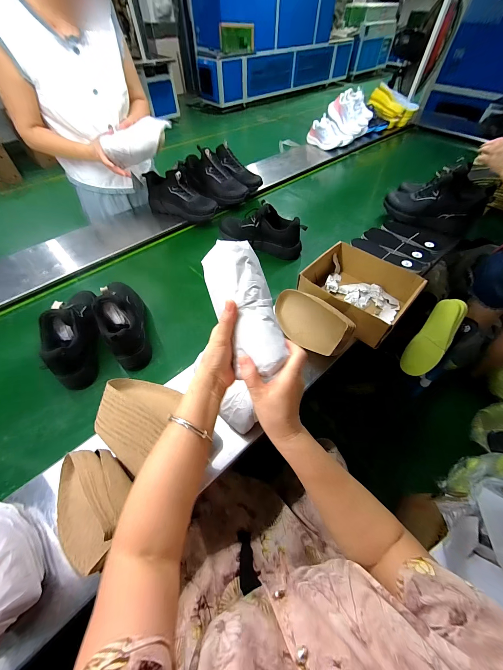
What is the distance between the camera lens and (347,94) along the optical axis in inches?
52.99

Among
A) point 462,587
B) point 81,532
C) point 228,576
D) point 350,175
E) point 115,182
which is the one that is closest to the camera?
point 462,587

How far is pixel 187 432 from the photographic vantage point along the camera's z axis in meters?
0.31

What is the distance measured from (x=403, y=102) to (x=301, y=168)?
0.86 metres

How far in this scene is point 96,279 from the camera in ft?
2.77

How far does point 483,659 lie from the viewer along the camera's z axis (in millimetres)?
178

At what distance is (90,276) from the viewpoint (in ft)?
2.77

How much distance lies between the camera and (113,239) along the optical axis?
1039mm

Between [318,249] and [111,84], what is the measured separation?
846mm

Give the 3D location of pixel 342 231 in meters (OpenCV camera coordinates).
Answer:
(0.377, -0.428, 1.013)

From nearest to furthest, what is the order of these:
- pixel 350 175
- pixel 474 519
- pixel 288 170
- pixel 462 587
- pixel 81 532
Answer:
pixel 462 587 < pixel 81 532 < pixel 474 519 < pixel 288 170 < pixel 350 175

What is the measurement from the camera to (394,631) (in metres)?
0.21

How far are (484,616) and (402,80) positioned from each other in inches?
104.85

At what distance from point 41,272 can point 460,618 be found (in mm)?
1166

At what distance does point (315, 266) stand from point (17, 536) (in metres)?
0.83

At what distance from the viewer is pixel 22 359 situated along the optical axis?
65.6 centimetres

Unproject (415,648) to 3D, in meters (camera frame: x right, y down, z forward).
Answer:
(0.128, 0.247, 0.193)

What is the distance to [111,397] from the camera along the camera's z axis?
1.442 ft

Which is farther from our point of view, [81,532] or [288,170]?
[288,170]

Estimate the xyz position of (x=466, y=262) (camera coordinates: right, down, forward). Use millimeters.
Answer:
(1230, -415, 1404)

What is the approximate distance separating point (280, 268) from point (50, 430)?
0.77 m

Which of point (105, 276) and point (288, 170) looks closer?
point (105, 276)

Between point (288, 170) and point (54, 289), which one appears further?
point (288, 170)
